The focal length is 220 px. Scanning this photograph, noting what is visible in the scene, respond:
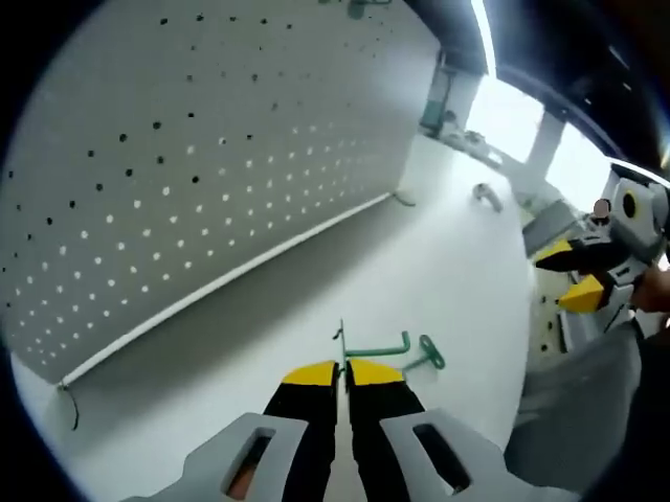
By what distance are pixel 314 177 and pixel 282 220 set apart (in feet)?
0.21

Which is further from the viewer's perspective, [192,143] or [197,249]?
[197,249]

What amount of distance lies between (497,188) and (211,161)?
3.875 ft

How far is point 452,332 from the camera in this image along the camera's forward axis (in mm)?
234

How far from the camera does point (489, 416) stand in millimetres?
151

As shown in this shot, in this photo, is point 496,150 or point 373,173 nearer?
point 373,173

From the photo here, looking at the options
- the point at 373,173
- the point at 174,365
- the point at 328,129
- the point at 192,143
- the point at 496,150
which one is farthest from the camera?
the point at 496,150

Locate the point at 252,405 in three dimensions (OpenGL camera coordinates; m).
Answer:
(-0.071, -0.125, -0.145)

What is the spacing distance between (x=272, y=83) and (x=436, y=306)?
0.985 feet

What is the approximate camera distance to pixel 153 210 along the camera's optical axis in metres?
0.12

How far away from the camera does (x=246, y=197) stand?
193 millimetres

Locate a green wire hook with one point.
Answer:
[380,352]

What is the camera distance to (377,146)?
0.32m

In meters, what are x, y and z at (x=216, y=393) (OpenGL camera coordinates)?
(-0.105, -0.119, -0.143)

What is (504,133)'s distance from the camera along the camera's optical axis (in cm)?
310.2

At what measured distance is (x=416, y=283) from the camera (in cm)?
28.4

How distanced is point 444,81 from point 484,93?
0.96 metres

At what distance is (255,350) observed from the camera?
183 mm
